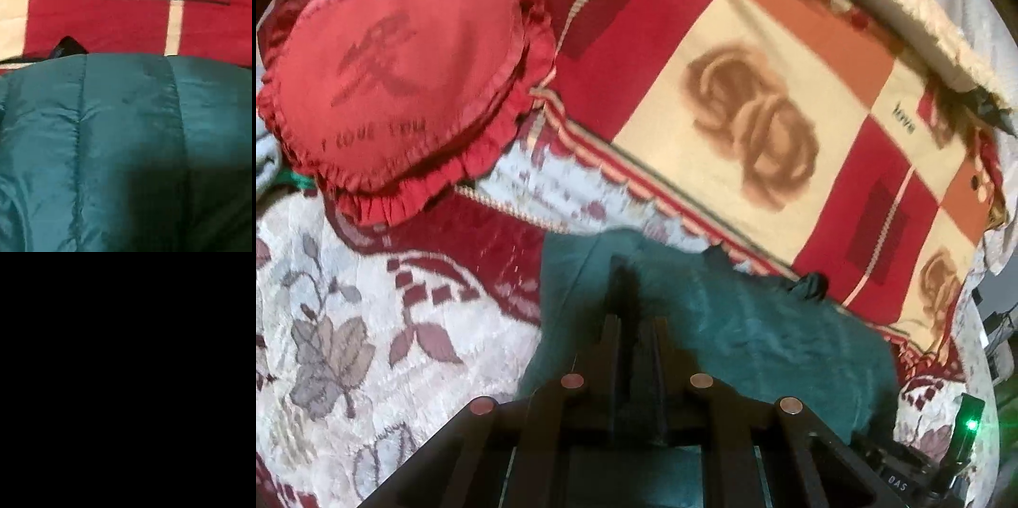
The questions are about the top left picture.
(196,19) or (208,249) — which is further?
(196,19)

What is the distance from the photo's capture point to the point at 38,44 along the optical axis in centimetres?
26.4

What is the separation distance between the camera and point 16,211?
11.2 cm

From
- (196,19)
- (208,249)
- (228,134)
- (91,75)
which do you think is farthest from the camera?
(196,19)

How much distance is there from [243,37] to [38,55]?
19.9 cm

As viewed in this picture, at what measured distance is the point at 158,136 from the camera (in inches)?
4.84

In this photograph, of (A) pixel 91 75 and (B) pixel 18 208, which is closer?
(B) pixel 18 208

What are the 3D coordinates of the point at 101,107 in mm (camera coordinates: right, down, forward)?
(-12, -9, 136)

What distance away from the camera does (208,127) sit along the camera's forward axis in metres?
0.127

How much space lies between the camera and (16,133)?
133 mm

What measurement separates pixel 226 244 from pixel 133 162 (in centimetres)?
5.1

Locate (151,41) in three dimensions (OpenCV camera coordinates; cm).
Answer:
(2.5, -8.2, 26.0)

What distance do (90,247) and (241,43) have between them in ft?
0.771

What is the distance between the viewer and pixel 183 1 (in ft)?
0.812

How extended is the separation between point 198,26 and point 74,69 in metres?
0.150

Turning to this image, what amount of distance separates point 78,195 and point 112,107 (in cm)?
4.7

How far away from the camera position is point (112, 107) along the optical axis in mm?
134

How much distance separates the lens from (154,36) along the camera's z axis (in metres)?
0.258

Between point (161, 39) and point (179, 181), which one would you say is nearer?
point (179, 181)

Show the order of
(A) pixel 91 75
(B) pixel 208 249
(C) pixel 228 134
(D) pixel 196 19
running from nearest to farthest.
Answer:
1. (B) pixel 208 249
2. (C) pixel 228 134
3. (A) pixel 91 75
4. (D) pixel 196 19

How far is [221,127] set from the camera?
126mm

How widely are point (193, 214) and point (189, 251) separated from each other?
0.015m

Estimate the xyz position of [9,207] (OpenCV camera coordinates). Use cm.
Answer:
(-5.2, 3.5, 11.2)
